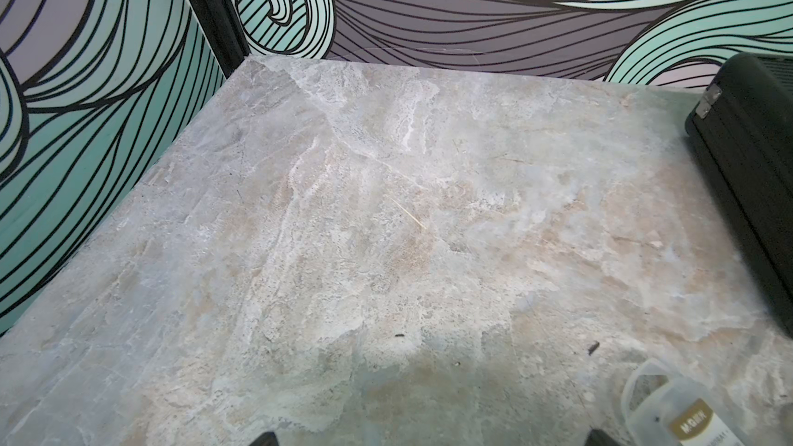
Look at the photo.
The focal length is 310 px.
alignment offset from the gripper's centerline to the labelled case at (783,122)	Right by 9.3 inches and up by 2.9 inches
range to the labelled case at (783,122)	8.2 inches
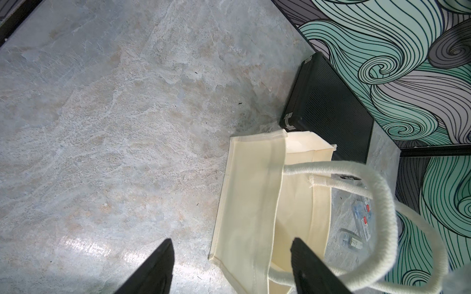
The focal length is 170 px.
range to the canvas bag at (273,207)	8.7 inches
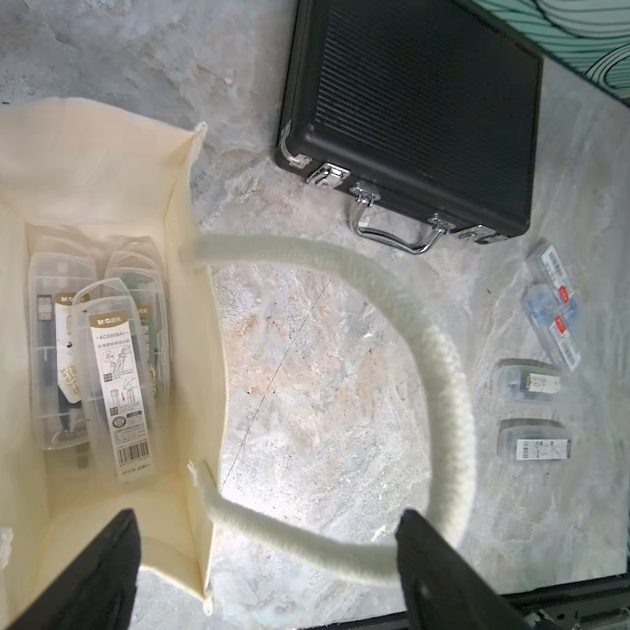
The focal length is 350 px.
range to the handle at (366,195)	14.5 inches
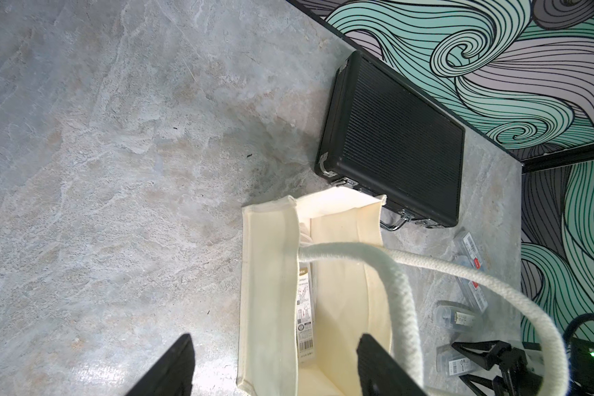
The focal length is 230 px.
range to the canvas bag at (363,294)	11.2 inches
